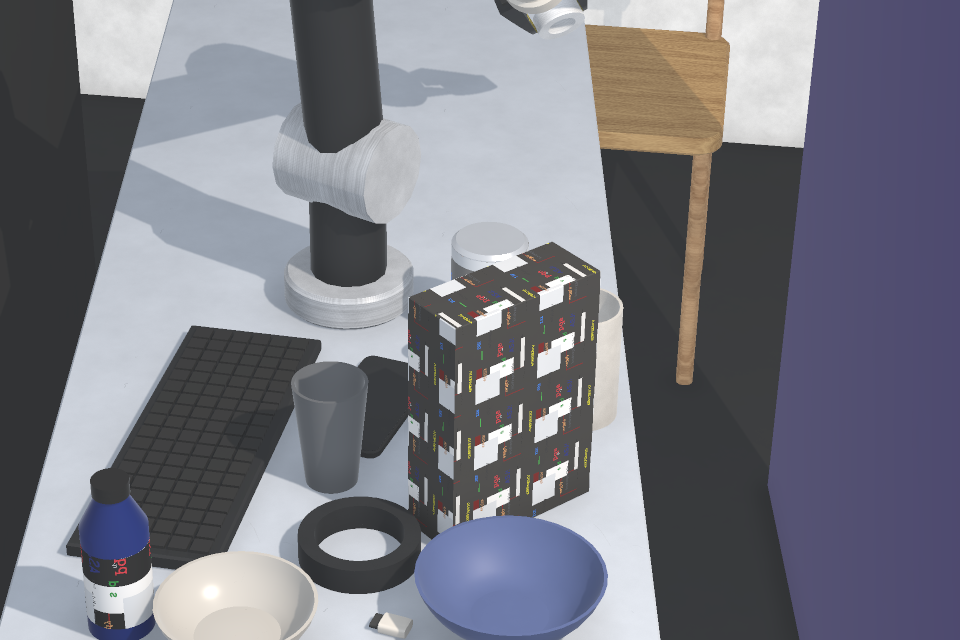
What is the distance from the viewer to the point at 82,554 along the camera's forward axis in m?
1.707

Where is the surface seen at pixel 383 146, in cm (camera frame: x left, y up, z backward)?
(9.1, 16.4, -206.2)

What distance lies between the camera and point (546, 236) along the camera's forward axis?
2.313 meters

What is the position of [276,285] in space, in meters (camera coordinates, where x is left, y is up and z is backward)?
(0.207, 0.035, -2.216)

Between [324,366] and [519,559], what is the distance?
25.0 centimetres

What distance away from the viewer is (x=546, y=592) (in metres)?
1.793

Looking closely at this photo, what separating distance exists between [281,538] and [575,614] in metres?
0.271

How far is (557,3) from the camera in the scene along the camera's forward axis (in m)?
2.293

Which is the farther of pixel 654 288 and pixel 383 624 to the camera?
pixel 654 288

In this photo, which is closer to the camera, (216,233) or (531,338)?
(531,338)

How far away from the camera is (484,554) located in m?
1.809

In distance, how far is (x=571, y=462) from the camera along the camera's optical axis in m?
1.888

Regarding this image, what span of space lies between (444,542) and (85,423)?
0.402 m

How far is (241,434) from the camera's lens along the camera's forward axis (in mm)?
1959

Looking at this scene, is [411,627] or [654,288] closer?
[411,627]

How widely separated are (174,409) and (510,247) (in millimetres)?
351

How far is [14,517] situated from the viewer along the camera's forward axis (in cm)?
260.7

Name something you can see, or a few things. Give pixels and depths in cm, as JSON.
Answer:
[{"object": "keyboard", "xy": [209, 438], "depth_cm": 195.2}]
